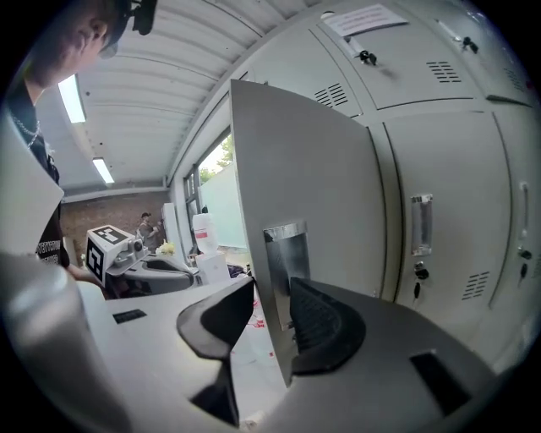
Of the metal handle at column 286, row 253 and the spot at pixel column 191, row 227, which one is farther from the camera?
I'd go with the spot at pixel column 191, row 227.
What's the camera's distance to the spot at pixel column 365, row 230?
About 5.8 inches from the camera.
Estimate depth: the spot at pixel column 232, row 320.
Approximately 2.7 inches.
So how far is the spot at pixel column 270, row 141 from the metal handle at column 286, row 253?
It's about 3.9 inches.
What depth would a depth sensor at the camera report for the spot at pixel column 172, row 134?
Looks like 69.8 inches.
